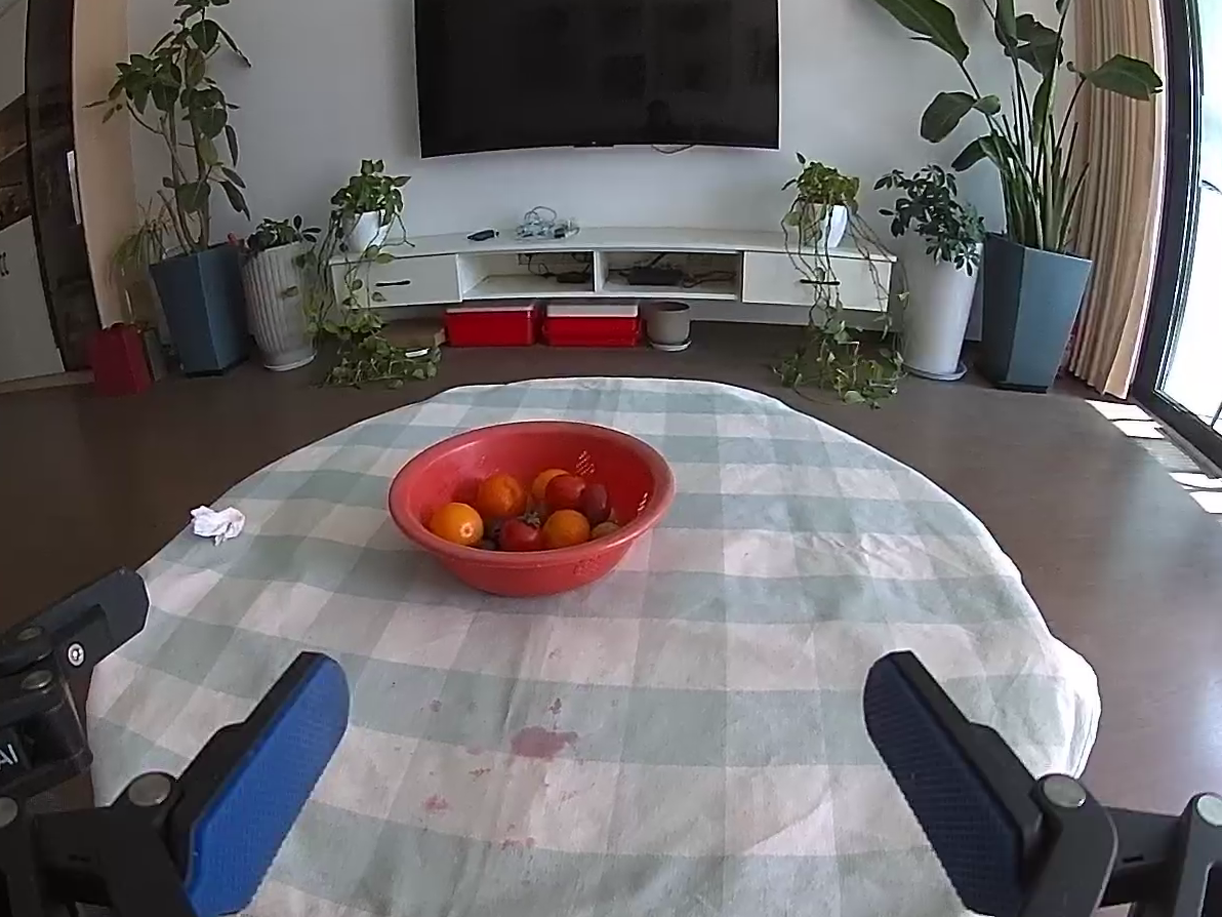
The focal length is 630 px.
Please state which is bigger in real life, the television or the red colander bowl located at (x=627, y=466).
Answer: television
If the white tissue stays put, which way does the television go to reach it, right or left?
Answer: left
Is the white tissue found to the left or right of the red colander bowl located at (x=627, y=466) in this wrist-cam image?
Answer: left
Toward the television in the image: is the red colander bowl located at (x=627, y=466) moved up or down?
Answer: up
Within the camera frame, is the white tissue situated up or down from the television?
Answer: down
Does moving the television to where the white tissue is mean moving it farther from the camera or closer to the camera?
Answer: closer
